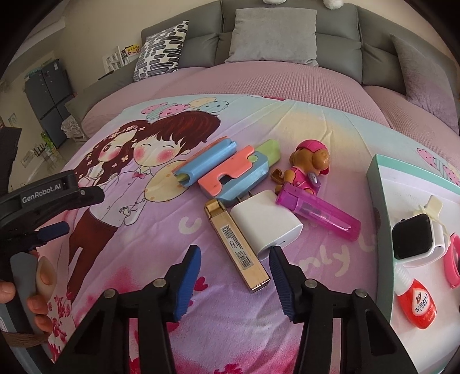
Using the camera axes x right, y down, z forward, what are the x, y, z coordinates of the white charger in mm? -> 24, 14, 125
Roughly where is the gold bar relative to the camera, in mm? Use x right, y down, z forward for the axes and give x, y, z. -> 3, 31, 122
